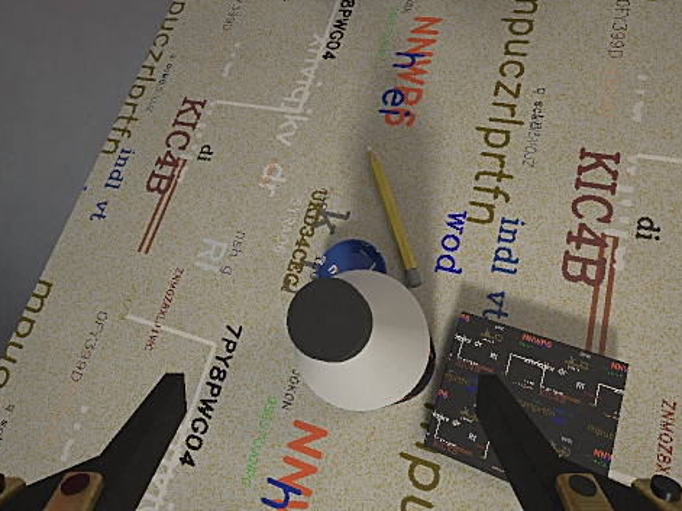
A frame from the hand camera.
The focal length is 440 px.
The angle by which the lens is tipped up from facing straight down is 21°.
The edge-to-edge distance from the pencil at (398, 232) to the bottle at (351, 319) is 2 cm.
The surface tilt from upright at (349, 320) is 90°.
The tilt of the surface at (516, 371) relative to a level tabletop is 0°.
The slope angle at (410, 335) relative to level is 63°.
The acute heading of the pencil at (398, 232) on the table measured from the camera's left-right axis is 75°.
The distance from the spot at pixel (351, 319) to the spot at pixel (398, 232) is 22 cm.
